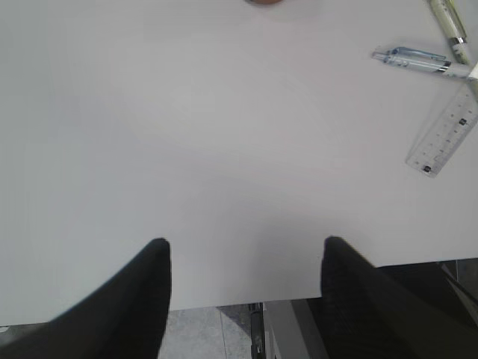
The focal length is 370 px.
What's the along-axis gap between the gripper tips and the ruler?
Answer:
221 mm.
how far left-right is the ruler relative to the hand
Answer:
Right 182 mm.
